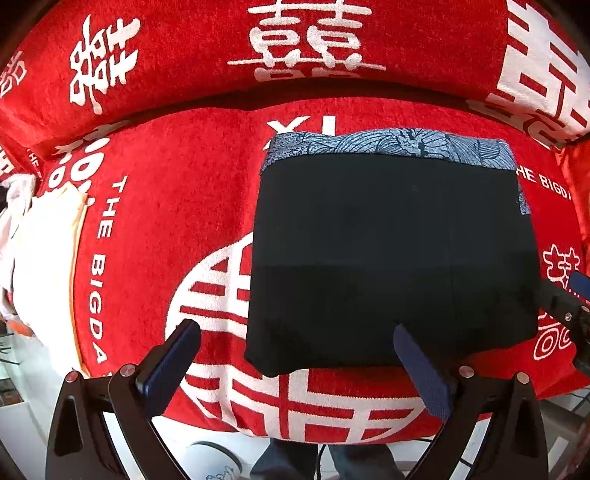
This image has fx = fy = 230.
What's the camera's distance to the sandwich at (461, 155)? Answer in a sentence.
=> I can't spot any sandwich.
